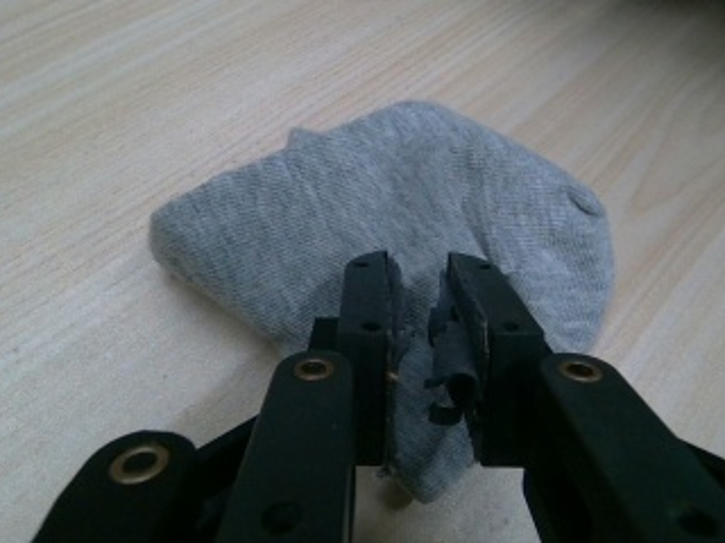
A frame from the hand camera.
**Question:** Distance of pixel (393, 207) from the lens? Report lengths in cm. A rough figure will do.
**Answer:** 11 cm

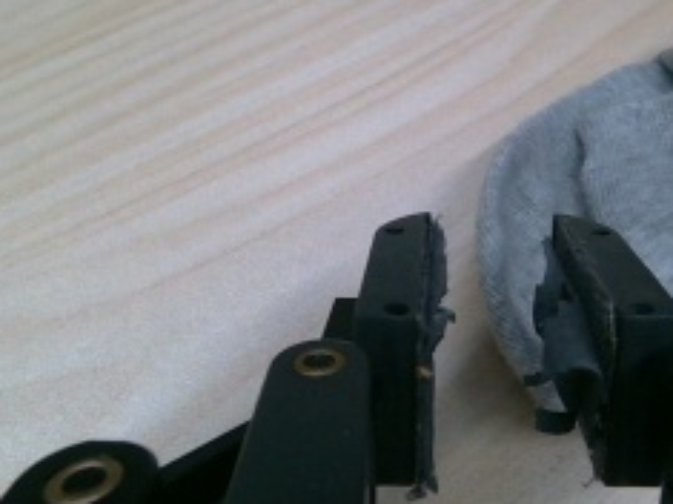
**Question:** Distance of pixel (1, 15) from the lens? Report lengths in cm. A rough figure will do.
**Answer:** 17 cm

